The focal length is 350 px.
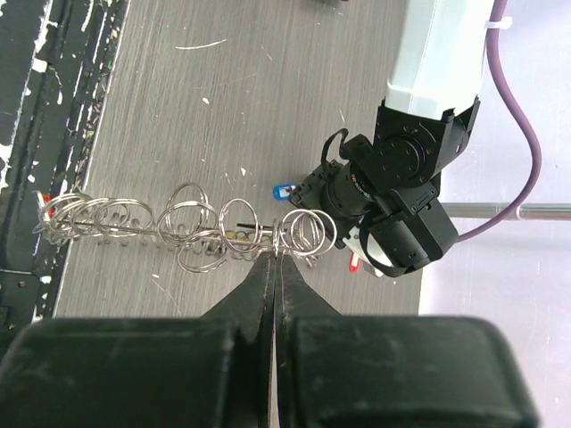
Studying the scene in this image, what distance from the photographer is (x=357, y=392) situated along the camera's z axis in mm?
30

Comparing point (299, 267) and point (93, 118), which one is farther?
point (299, 267)

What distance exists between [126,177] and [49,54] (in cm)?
14.1

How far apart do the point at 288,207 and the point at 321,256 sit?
10.9cm

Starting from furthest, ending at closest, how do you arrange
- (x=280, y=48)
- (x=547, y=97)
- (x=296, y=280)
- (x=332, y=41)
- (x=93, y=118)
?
(x=547, y=97) → (x=332, y=41) → (x=280, y=48) → (x=93, y=118) → (x=296, y=280)

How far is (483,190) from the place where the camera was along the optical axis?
753 millimetres

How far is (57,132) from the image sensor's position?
14.05 inches

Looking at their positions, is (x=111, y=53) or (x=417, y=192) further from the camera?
(x=111, y=53)

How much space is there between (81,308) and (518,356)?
2.389 feet

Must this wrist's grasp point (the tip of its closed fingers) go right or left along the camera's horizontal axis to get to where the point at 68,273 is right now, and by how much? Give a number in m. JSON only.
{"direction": "left", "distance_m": 0.220}

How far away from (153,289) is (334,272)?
1.026 ft

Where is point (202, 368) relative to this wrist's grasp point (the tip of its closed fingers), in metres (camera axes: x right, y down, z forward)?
(-0.005, -0.004, -0.117)

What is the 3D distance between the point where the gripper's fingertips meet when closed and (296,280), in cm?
4.2

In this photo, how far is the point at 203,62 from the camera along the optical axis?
46.0 centimetres

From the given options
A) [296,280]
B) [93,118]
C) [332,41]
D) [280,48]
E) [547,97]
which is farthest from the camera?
[547,97]

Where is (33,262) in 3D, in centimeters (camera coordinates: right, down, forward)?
(-24.6, 4.4, 34.4)

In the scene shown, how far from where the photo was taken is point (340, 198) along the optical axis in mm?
374

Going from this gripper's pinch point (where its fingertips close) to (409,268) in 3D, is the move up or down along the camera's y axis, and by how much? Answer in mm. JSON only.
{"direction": "down", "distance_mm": 33}

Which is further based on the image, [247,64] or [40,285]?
[247,64]

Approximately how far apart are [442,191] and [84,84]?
2.462 ft

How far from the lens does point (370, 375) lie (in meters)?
0.03

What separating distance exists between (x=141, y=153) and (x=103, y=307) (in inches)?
7.02

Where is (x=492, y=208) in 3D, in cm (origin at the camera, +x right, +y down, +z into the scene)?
(29.8, -1.4, 48.7)

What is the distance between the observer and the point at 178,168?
0.44 m

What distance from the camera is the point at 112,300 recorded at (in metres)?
0.39

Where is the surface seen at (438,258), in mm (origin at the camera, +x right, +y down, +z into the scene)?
(145, 37, 321)

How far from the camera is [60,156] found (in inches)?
14.11
